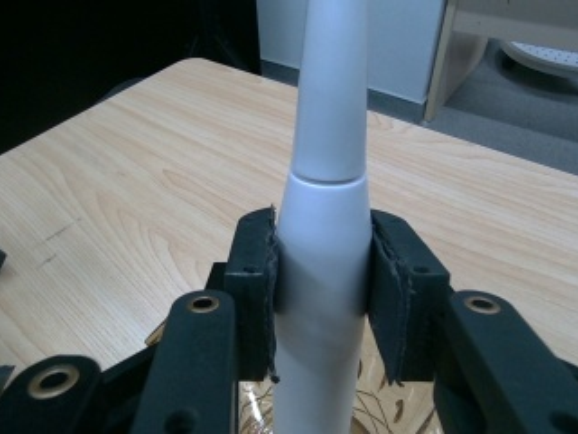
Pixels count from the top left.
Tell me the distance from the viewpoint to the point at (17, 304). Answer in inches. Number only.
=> 10.3
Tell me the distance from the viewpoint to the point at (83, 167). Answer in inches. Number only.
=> 14.2
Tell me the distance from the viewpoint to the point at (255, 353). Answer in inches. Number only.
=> 3.1
